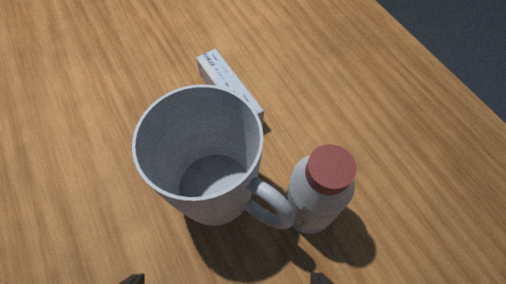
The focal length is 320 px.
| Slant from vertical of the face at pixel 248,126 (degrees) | 3 deg |
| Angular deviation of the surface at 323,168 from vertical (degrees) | 90 deg |
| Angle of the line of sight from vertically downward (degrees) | 27 deg |
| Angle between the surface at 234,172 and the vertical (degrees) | 90 deg |
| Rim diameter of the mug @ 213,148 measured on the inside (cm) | 8 cm |
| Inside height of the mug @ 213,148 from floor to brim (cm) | 10 cm |
